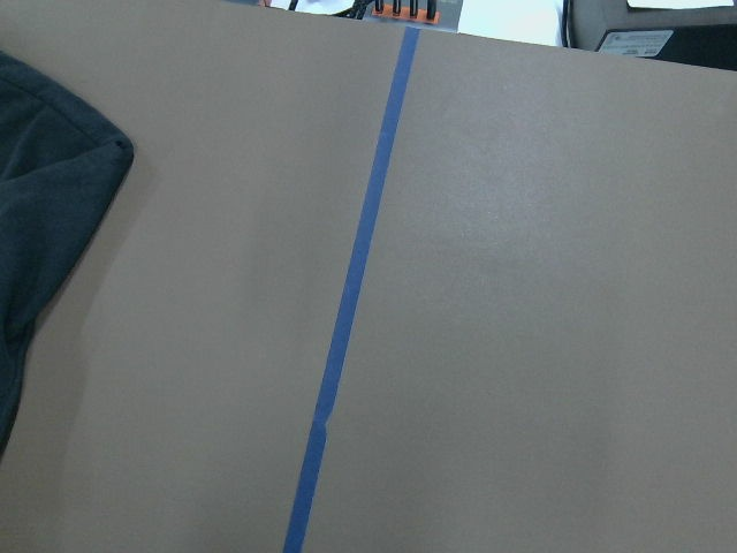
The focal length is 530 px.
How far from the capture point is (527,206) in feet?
1.09

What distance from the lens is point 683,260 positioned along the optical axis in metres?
0.32

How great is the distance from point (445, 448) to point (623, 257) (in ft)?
0.51

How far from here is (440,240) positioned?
1.078 feet

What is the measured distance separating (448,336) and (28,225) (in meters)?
0.27

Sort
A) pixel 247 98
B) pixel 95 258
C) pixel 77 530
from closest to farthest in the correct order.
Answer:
1. pixel 77 530
2. pixel 95 258
3. pixel 247 98

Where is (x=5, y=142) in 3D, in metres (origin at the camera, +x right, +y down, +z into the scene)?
(-0.247, -0.090, 0.359)

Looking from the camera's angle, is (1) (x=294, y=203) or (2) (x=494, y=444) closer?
(2) (x=494, y=444)

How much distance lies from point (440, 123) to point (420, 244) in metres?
0.09

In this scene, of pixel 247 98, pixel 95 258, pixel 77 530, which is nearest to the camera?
pixel 77 530

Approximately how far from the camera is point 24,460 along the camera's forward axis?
0.994ft

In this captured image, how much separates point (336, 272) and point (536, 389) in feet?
0.44

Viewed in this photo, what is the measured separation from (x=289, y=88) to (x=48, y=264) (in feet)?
0.62

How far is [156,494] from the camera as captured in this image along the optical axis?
29.5 centimetres

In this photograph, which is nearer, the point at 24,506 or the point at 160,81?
the point at 24,506

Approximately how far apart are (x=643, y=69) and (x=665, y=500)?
0.27 meters

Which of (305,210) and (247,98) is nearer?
(305,210)

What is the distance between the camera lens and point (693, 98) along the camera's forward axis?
346 millimetres

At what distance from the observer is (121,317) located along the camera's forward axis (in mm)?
325

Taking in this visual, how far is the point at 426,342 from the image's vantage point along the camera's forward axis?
1.023 feet

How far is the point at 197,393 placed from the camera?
1.015 ft

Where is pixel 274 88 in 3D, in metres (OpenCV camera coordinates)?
(-0.065, -0.127, 0.362)

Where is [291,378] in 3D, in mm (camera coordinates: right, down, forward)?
(-45, 60, 309)
